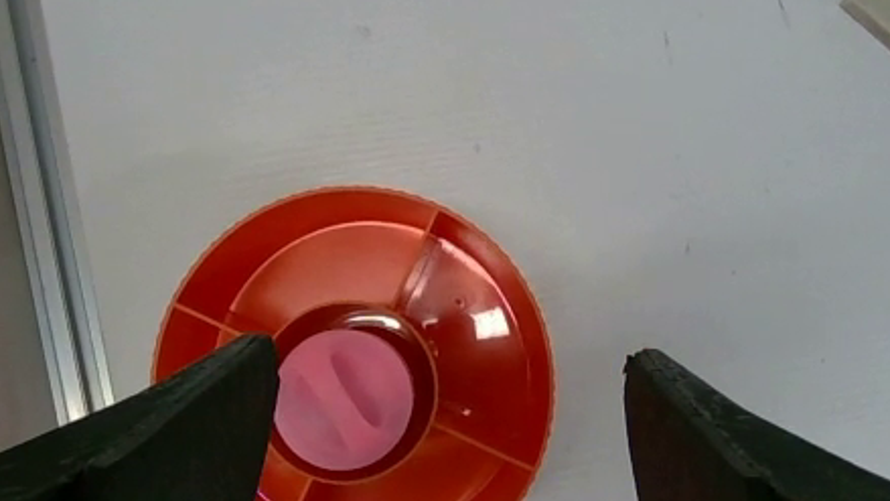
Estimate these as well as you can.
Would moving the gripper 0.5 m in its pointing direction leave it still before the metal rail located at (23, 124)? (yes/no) no
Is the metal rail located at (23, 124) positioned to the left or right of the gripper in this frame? In the photo, the metal rail located at (23, 124) is found to the left of the gripper.
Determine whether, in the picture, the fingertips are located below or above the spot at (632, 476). In the picture, the fingertips are above the spot at (632, 476).
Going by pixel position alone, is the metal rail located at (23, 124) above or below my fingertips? The metal rail located at (23, 124) appears above the fingertips in the photo.
